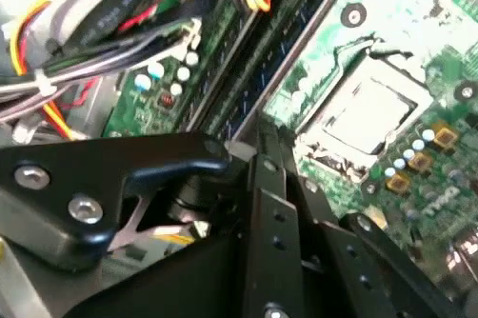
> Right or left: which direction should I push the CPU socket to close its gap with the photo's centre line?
Left
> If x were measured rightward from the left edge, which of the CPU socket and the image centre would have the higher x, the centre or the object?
The object
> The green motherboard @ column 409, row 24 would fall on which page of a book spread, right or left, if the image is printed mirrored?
Left
